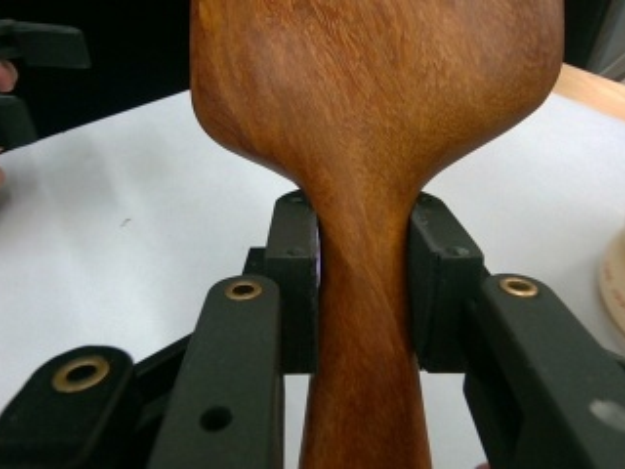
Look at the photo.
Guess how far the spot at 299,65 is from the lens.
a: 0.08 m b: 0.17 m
a
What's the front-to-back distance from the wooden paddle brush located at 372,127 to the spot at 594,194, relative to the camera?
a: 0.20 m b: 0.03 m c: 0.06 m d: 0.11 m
a
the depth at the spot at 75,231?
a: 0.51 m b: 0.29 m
b
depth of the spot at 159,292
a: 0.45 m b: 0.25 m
b
